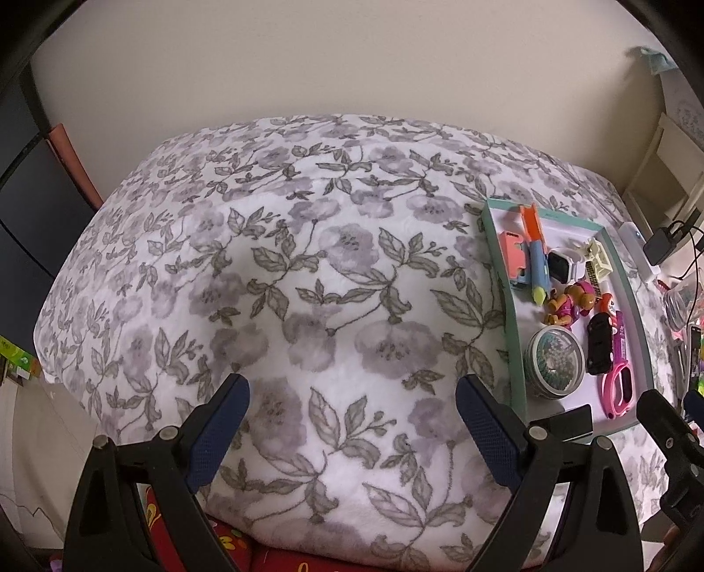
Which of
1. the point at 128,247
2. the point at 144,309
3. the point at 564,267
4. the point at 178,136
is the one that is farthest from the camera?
the point at 178,136

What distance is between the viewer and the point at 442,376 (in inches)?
8.96

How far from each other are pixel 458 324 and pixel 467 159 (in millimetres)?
309

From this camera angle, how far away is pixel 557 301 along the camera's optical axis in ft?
0.734

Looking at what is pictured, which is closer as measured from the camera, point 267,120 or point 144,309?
point 144,309

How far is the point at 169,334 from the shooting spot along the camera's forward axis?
0.863 feet

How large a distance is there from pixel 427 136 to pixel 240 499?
0.595 m

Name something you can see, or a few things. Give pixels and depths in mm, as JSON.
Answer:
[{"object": "floral blanket", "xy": [308, 286], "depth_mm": 282}]

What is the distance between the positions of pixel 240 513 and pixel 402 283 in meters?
0.278

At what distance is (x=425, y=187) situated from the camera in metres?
0.350

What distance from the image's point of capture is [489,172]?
0.365 metres

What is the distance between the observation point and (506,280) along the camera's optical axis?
0.240m

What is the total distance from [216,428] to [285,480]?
155 millimetres

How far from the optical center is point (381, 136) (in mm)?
430

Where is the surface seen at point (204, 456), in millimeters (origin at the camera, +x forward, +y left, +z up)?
(67, 47, -49)

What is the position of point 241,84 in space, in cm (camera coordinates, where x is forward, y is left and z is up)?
(46.3, 26.8, 53.5)

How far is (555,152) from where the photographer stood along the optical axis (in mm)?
412

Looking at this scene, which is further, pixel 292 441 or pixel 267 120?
pixel 267 120
